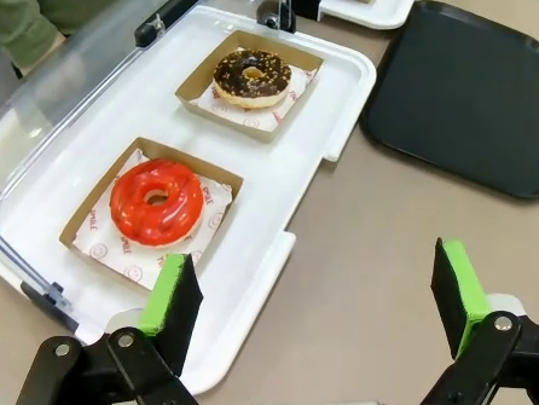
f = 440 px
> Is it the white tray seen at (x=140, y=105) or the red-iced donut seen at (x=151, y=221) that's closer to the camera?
red-iced donut
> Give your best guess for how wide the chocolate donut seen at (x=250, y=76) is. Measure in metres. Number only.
0.092
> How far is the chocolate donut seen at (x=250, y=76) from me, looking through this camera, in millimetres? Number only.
521
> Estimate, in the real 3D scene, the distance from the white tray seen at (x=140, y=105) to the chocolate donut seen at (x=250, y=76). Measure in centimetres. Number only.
14.3
